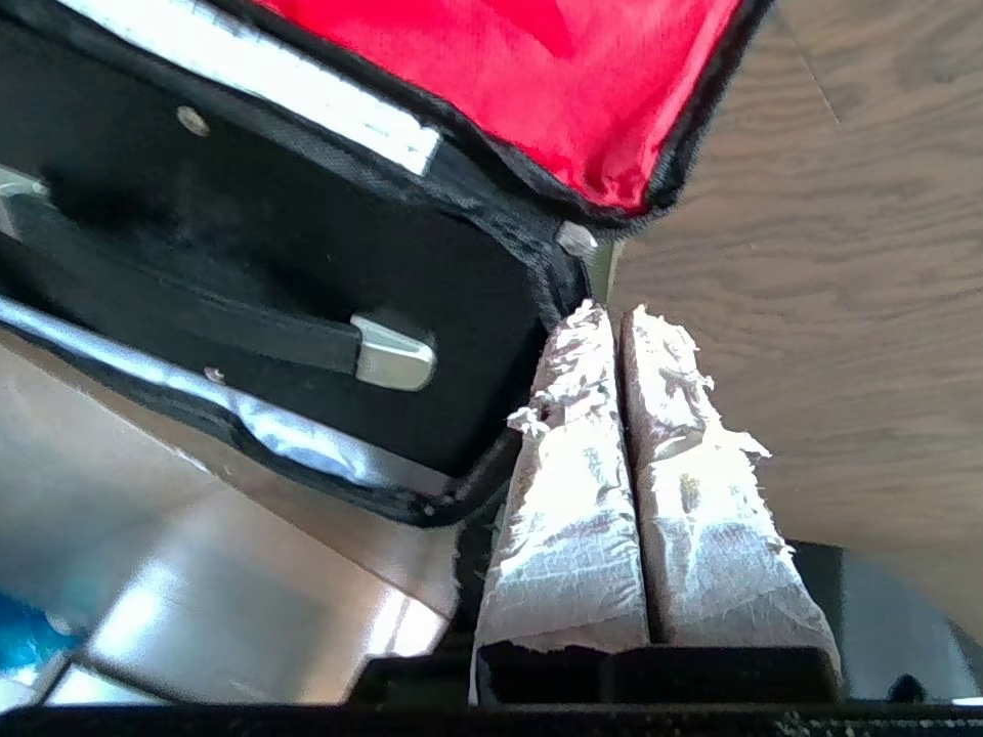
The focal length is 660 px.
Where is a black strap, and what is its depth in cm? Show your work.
Pixel: (311, 341)
Endpoints: (15, 227), (355, 367)
Size in the image = sqrt((355 - 15)^2 + (367 - 227)^2) = 368 px
Real size: about 14.2 cm
Depth = focal length * real size / size in the image = 660 * 14.2 / 368 = 25.5 cm
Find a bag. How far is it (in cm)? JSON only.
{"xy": [284, 201], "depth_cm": 22.7}
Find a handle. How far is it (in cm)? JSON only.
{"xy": [361, 349], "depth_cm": 26.8}
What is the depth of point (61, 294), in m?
0.303
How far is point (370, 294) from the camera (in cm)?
25.4
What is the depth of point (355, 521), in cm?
76.3
